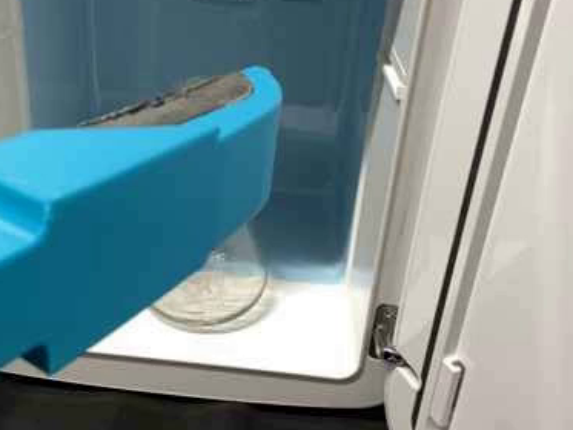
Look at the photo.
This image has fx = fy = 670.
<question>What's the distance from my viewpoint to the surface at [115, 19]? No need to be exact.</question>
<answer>The surface at [115, 19] sits about 47 centimetres away.</answer>
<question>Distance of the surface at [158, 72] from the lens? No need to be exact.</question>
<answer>It's about 50 centimetres away.</answer>
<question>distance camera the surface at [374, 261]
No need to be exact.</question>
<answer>Around 34 centimetres.</answer>
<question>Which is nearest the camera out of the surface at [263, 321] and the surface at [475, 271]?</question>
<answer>It looks like the surface at [475, 271] is nearer.</answer>
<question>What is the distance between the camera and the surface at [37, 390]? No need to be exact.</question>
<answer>Looks like 38 centimetres.</answer>
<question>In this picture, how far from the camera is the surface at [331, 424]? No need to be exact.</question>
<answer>The surface at [331, 424] sits about 38 centimetres away.</answer>
